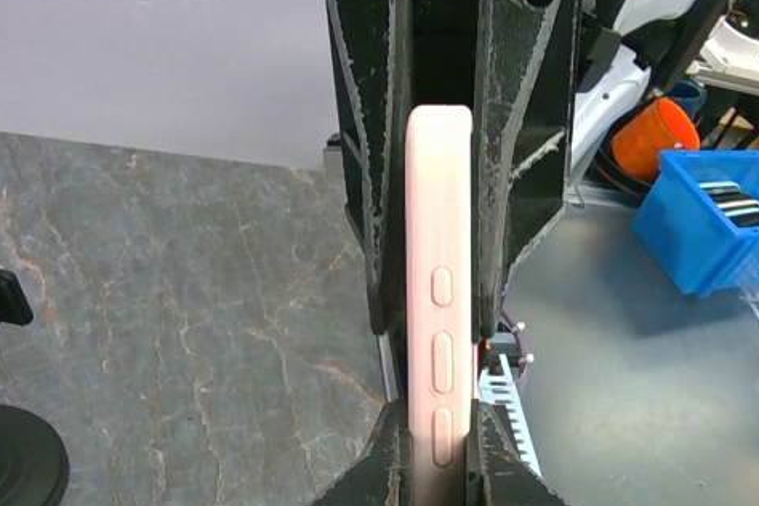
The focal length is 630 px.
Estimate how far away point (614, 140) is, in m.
0.85
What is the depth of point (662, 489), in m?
0.59
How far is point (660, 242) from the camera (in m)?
0.81
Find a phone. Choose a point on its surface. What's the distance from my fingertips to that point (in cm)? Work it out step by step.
Where the fingertips would meet: at (445, 415), depth: about 14.9 cm
Phone: at (437, 149), depth: about 11.3 cm
Forward = object depth - fingertip depth = 11.3 - 14.9 = -3.6 cm
Right of the fingertips: about -0.1 cm
Down from the fingertips: about -5.2 cm
Distance = sqrt(forward^2 + right^2 + down^2) = sqrt((-3.6)^2 + (-0.1)^2 + (-5.2)^2) = 6.3 cm
